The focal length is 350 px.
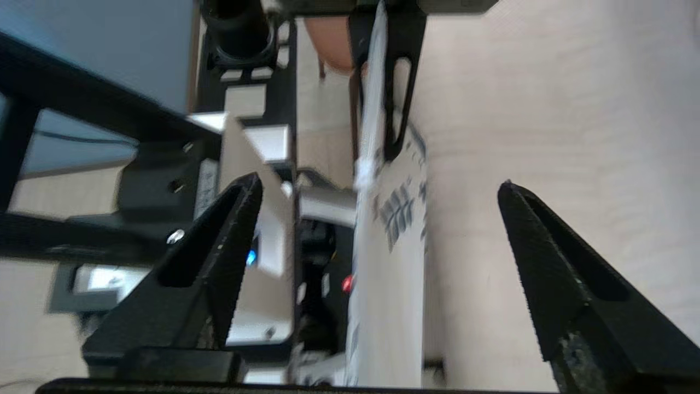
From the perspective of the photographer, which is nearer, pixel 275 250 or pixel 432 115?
pixel 432 115

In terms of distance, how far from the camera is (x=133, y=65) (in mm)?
1059

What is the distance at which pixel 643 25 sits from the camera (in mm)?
319

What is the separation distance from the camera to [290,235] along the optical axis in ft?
1.484

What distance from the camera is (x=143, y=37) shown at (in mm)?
1108

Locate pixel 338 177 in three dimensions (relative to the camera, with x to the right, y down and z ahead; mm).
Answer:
(-45, -61, 1174)

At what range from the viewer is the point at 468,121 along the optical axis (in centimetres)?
30.8

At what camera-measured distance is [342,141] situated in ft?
4.004

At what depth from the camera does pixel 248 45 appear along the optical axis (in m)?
0.520

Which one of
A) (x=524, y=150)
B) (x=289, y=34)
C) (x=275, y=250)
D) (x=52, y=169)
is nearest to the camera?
(x=524, y=150)

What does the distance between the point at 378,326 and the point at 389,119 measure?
0.323 ft

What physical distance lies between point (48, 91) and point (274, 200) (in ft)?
0.739

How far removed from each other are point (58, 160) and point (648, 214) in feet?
5.602

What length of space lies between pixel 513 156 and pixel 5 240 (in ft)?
1.038

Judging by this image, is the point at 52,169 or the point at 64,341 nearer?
the point at 64,341

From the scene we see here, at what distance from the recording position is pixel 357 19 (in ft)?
0.530

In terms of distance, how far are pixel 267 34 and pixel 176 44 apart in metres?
0.924

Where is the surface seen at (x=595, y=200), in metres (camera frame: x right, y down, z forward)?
(0.190, 0.004, 0.272)

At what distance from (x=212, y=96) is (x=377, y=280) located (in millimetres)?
483

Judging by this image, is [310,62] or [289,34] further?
[310,62]

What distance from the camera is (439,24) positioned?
0.346m

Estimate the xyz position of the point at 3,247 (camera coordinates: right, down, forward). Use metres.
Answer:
(-0.141, 0.021, 0.141)

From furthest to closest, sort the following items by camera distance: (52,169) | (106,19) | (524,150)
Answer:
(52,169) → (106,19) → (524,150)
